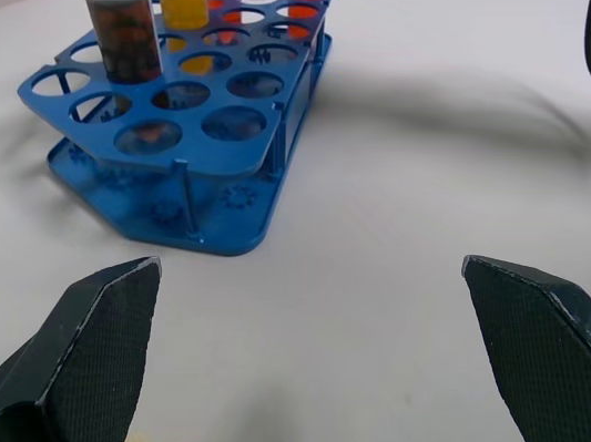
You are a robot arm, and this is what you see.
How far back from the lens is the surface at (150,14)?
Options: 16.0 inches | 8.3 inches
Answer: 8.3 inches
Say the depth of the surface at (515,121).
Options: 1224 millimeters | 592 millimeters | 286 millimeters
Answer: 286 millimeters
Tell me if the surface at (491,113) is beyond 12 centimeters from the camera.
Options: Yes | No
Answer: Yes
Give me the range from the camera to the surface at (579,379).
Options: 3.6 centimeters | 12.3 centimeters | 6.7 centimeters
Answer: 6.7 centimeters
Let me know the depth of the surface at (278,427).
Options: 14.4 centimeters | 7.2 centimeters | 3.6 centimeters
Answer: 14.4 centimeters
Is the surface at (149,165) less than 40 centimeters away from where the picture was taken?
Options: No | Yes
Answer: Yes
